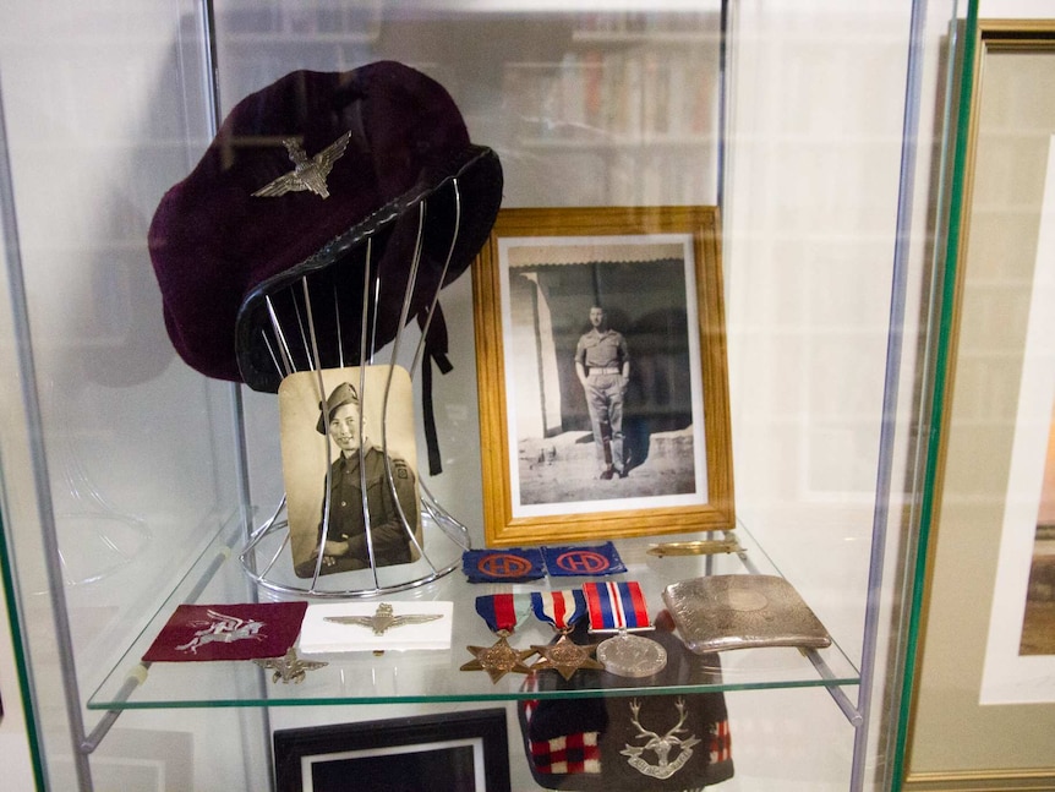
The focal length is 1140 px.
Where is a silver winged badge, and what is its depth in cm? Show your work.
Position in the image: (383, 620)
Edge pixels: (324, 620), (442, 617)
Span in pixels = sqrt((442 - 324)^2 + (620 - 617)^2) = 118 px
Physical span ≈ 7.5 cm
Distance from the camera = focal length * physical span / span in pixels = 1140 * 7.5 / 118 = 72.5 cm
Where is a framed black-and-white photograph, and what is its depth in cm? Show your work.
Position in the image: (603, 373)
Edge pixels: (601, 207), (606, 535)
Span in pixels = sqrt((606 - 601)^2 + (535 - 207)^2) = 328 px
Physical span ≈ 23.1 cm
Distance from the camera = focal length * physical span / span in pixels = 1140 * 23.1 / 328 = 80.3 cm
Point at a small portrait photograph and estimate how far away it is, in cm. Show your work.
Position in the image: (349, 469)
Edge pixels: (344, 369), (354, 569)
Span in pixels = sqrt((354 - 344)^2 + (569 - 369)^2) = 200 px
Physical span ≈ 13.3 cm
Distance from the camera = focal length * physical span / span in pixels = 1140 * 13.3 / 200 = 75.8 cm
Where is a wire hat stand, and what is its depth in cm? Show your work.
Position in the image: (345, 339)
Edge pixels: (345, 596), (382, 225)
Span in pixels = sqrt((382 - 345)^2 + (596 - 225)^2) = 373 px
Physical span ≈ 24.6 cm
Distance from the camera = focal length * physical span / span in pixels = 1140 * 24.6 / 373 = 75.2 cm
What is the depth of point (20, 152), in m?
0.67
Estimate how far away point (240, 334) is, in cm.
71.9
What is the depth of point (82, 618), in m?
0.70
